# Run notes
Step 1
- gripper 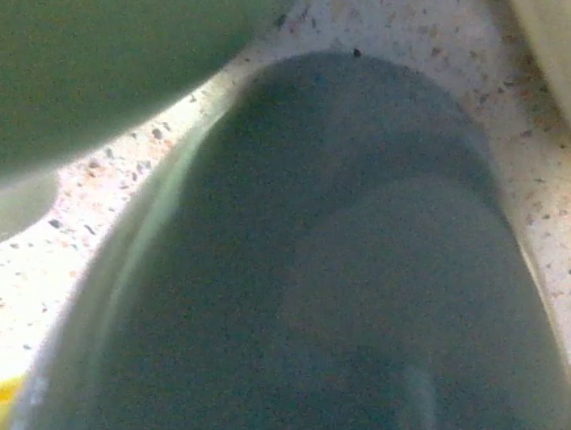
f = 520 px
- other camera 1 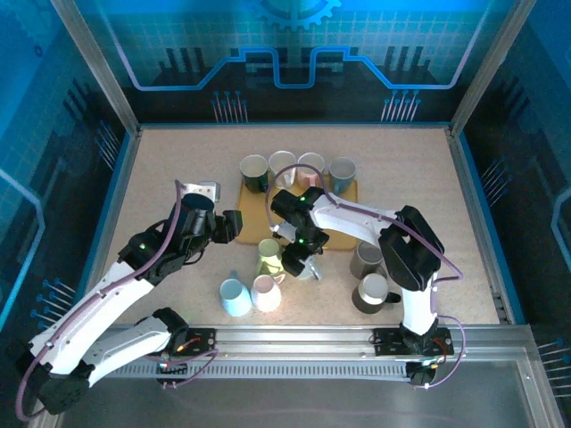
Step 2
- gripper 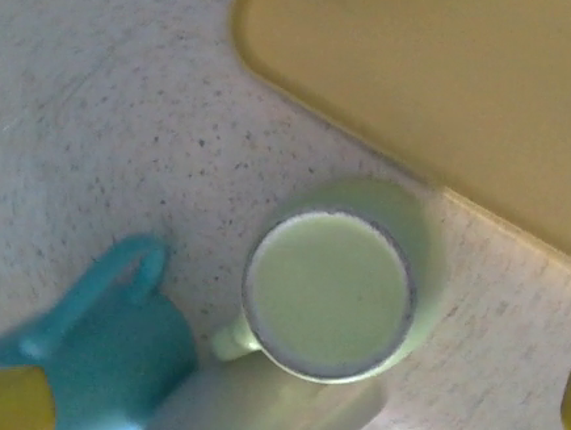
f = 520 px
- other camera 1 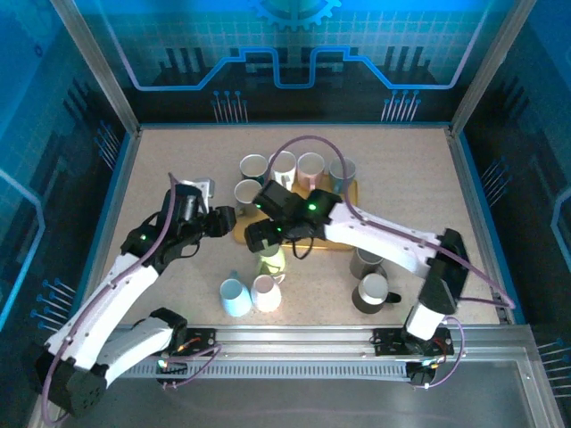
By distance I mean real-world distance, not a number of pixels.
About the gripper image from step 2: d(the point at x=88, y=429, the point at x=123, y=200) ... 13.1 centimeters
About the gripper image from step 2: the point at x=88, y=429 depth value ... 20.7 centimeters
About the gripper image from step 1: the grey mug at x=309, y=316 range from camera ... 7.0 centimeters
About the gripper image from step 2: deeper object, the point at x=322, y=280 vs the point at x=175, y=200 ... the point at x=175, y=200
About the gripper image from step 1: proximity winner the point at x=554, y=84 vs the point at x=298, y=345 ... the point at x=298, y=345
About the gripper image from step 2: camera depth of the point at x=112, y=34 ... 29.6 centimeters
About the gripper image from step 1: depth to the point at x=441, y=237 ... 8.4 centimeters
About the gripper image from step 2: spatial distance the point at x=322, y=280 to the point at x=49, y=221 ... 21.2 centimeters
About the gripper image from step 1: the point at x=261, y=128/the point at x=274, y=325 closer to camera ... the point at x=274, y=325
